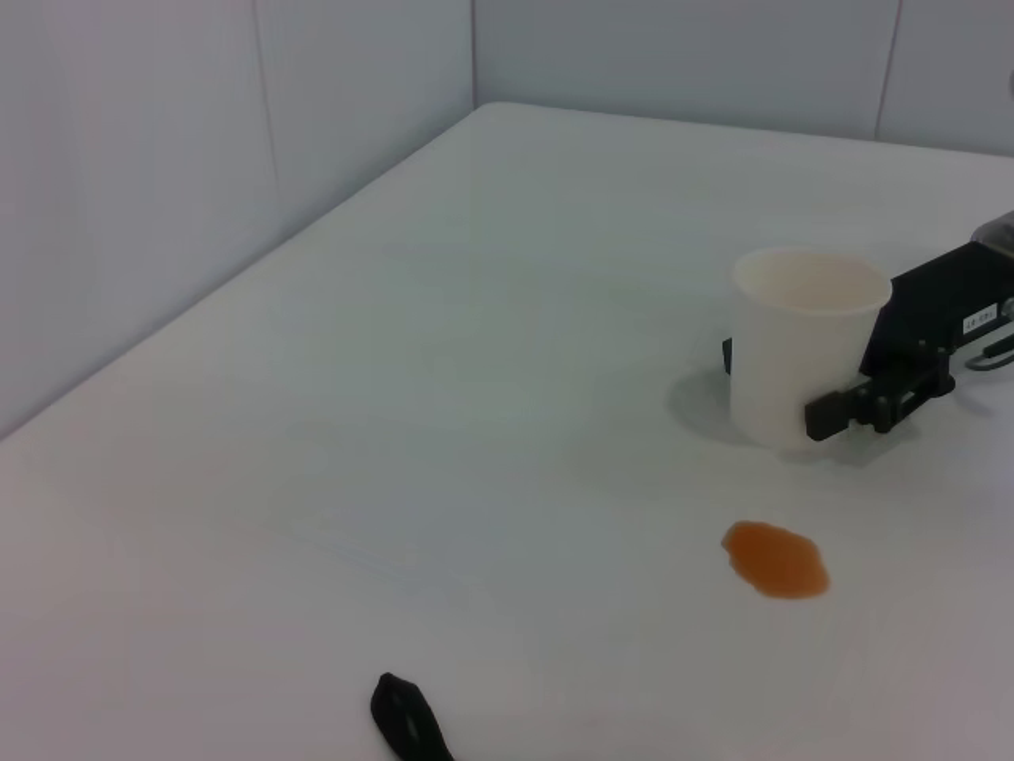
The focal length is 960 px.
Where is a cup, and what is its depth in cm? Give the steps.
Position in the image: (807, 351)
Opposite edges: (797, 449), (813, 252)
Apparent size = √((813 − 797)² + (449 − 252)²) = 198 px
Real size ≈ 9.4 cm
Depth = focal length × real size ÷ apparent size = 960 × 9.4 ÷ 198 = 45.6 cm
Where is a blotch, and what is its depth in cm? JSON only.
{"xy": [775, 558], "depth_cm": 40.0}
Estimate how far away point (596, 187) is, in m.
0.760
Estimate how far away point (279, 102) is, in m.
0.629
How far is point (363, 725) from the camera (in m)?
0.324
